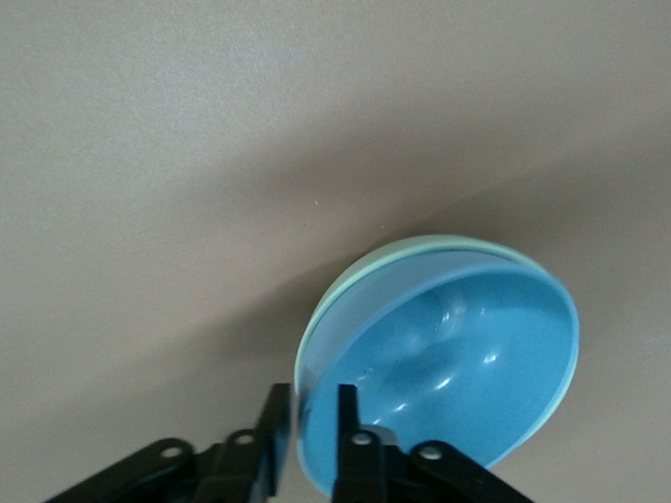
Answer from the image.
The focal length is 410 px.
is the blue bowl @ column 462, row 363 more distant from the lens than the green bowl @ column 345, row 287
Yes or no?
yes
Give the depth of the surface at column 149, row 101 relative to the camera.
7.3 inches
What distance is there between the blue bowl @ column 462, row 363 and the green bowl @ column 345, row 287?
3.3 inches
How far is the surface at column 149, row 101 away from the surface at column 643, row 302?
11.8 inches
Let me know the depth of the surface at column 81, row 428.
9.4 inches
